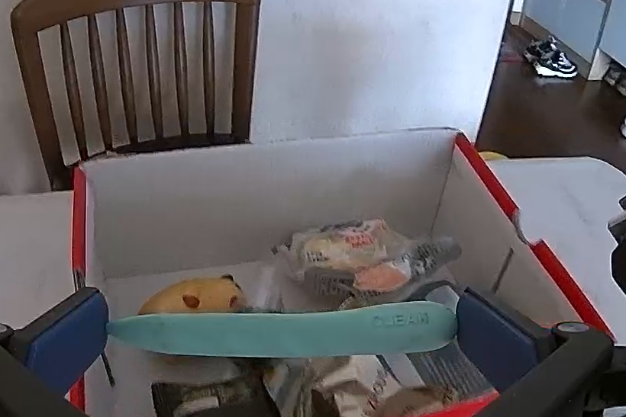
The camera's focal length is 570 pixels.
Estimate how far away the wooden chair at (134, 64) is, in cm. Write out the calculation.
Actual span ≈ 43.5 cm
Edge pixels: (25, 91), (257, 35)
Span in pixels = √((257 - 25)² + (91 - 35)²) = 239 px
Distance from the camera = focal length · actual span / span in pixels = 570 · 43.5 / 239 = 103.7 cm
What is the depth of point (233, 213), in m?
0.408
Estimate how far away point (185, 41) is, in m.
1.062
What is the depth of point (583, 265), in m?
0.453
